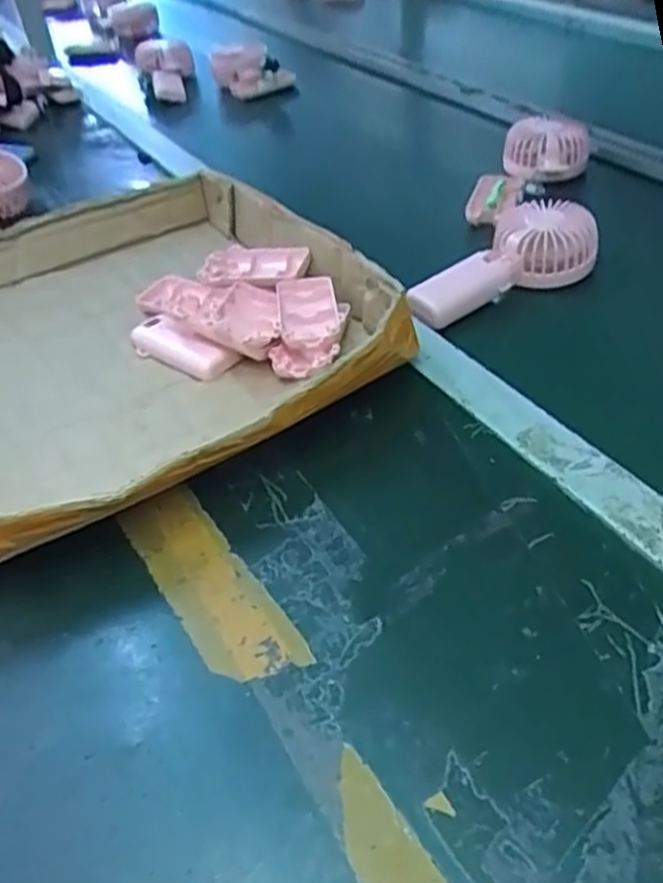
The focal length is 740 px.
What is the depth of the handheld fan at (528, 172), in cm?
74.6
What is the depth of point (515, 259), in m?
0.59
